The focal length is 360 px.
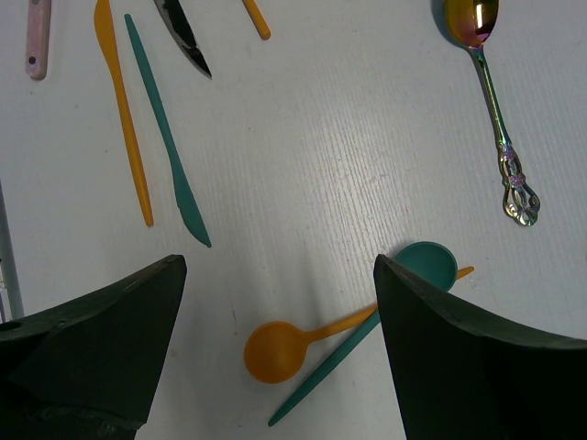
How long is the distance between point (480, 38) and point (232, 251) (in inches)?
9.55

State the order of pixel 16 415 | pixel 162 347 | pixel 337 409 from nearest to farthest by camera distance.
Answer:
pixel 16 415
pixel 162 347
pixel 337 409

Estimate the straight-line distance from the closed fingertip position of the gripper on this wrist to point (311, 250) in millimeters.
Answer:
118

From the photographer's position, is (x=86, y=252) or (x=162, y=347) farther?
(x=86, y=252)

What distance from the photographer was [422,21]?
0.273 m

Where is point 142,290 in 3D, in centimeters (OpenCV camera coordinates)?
(-4.6, 2.0, 10.8)

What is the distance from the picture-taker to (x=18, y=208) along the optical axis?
10.74 inches

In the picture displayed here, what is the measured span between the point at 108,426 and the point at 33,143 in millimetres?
267

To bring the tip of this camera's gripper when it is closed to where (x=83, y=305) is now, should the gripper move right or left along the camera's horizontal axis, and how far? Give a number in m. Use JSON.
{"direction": "left", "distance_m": 0.047}

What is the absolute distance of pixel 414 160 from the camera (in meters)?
0.268

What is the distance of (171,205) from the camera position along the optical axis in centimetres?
27.0

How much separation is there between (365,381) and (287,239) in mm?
118

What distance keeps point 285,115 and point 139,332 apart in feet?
0.673

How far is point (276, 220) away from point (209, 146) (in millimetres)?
76

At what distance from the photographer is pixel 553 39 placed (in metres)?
0.270

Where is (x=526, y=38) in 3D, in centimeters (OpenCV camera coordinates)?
(17.8, -14.3, 27.1)

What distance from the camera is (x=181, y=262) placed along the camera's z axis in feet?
0.480

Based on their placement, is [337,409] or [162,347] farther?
[337,409]

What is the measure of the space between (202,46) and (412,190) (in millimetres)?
195

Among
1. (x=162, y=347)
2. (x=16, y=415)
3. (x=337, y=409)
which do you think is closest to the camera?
(x=16, y=415)

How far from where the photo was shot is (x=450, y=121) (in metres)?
0.269

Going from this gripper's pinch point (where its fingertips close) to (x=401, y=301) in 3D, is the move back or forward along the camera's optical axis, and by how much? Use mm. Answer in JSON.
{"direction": "back", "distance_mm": 35}

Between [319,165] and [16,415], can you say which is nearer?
[16,415]

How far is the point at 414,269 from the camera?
25.0 cm

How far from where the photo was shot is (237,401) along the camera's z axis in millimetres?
261

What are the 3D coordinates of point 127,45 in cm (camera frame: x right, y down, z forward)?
(-13.0, -14.1, 27.8)

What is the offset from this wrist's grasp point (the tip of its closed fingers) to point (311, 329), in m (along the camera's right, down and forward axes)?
(0.019, 0.060, 0.113)
